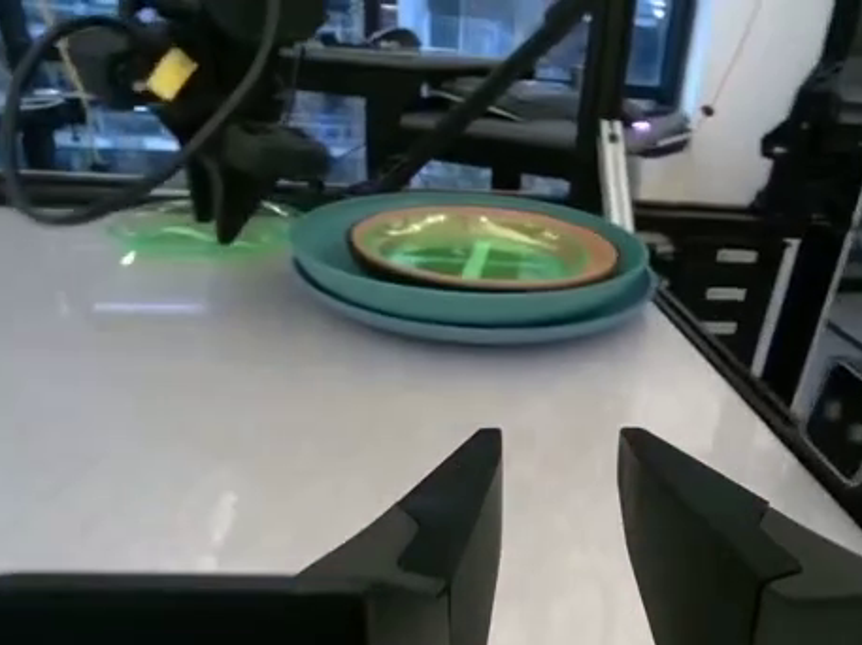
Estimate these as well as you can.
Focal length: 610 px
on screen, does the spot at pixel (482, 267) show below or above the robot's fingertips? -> Above
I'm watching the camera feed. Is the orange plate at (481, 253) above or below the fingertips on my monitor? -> Above
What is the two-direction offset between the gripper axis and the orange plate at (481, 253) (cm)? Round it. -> Left by 3 centimetres, down by 4 centimetres
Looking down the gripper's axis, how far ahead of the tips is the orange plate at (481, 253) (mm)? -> 376 millimetres
